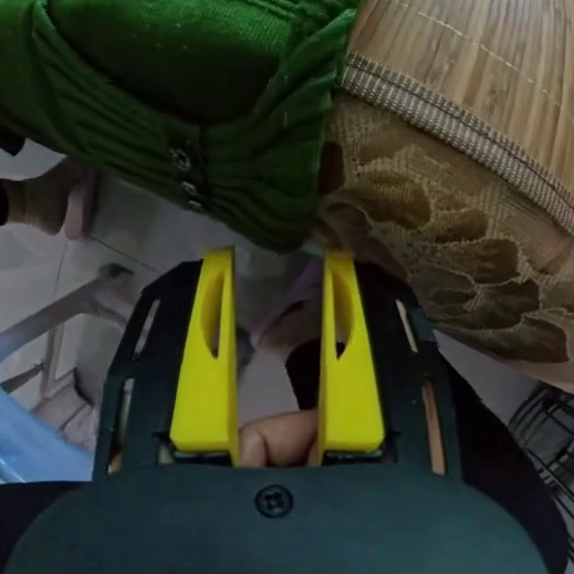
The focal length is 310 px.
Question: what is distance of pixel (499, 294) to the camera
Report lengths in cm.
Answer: It's about 16.2cm away.

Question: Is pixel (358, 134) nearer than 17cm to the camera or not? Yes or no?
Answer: yes

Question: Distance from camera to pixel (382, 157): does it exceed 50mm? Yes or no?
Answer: yes

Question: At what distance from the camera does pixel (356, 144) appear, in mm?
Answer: Roughly 119mm.

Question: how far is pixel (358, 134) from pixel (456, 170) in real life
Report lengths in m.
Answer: It comes to 0.042m.

